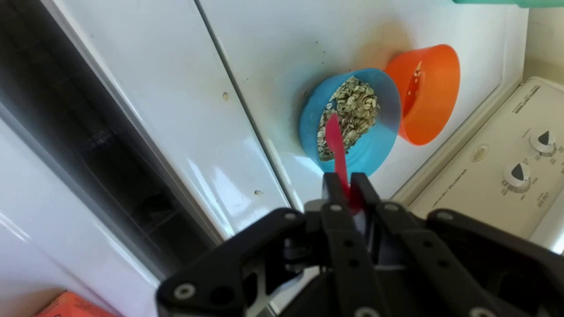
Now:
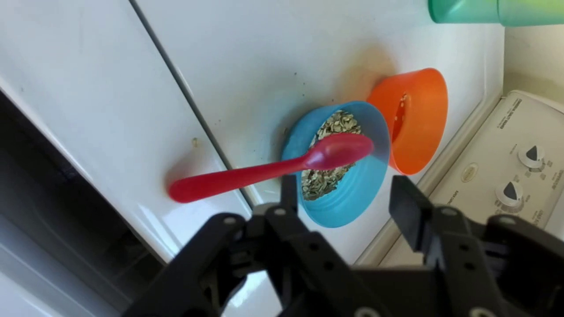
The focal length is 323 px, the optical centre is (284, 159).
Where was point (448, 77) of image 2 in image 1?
[463, 57]
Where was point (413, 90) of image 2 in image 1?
[427, 66]
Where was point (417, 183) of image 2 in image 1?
[427, 160]
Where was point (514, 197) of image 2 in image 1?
[521, 178]
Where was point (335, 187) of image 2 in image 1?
[347, 152]
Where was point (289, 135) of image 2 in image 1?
[307, 99]
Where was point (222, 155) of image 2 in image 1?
[248, 111]
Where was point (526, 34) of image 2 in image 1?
[551, 21]
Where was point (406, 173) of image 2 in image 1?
[415, 144]
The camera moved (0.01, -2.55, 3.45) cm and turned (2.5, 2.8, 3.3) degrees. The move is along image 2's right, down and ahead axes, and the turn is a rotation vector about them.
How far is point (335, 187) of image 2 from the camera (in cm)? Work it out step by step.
Match in image 1: (347, 152)
Lens distortion: small
Without the rotation = (347, 152) rotated by (-2.5, -2.8, -3.3) degrees = (331, 163)
Shift in y = 163 - 187 = -24 px
Pixels from centre = 163 - 159 = 4 px
Depth = (focal length · move down - pixels from centre · move ahead) / shift = (323 · (-2.55) - 4 · 3.45) / (-24) = (-823.65 - 13.8) / (-24) = -837.45 / (-24) = 34.9 cm
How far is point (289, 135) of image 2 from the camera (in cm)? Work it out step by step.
Match in image 1: (307, 99)
Lens distortion: small
Without the rotation = (307, 99) rotated by (-2.5, -2.8, -3.3) degrees = (288, 113)
Shift in y = 113 - 135 = -22 px
Pixels from centre = 113 - 159 = -46 px
Depth = (focal length · move down - pixels from centre · move ahead) / shift = (323 · (-2.55) - (-46) · 3.45) / (-22) = (-823.65 - (-158.7)) / (-22) = -664.95 / (-22) = 30.2 cm
